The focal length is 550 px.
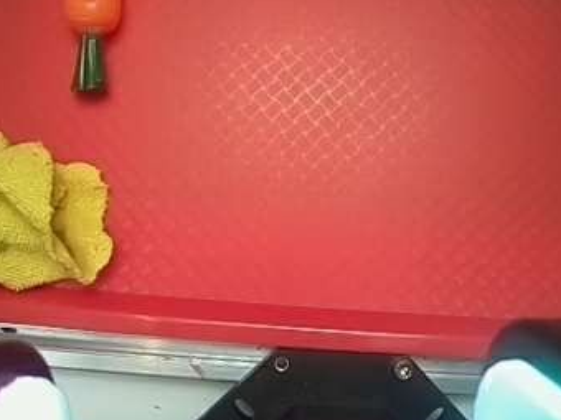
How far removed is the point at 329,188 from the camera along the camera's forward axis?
295 millimetres

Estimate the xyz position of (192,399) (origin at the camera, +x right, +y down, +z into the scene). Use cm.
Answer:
(-4.7, 10.2, 29.4)

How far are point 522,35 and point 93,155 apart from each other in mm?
248

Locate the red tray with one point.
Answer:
(297,322)

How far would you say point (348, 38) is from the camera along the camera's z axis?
300 millimetres

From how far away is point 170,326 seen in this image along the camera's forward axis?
278 millimetres

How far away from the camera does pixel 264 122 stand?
297 millimetres

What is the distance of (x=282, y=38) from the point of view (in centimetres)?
29.9

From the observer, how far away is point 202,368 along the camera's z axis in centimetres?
29.5

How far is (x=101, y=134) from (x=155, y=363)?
129 mm

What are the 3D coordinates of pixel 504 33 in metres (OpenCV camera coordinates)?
(0.125, -0.098, 0.300)

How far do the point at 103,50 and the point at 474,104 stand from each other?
8.11 inches

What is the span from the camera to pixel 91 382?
0.972ft

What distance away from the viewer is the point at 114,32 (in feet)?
0.979

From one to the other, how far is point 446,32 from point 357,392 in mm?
199
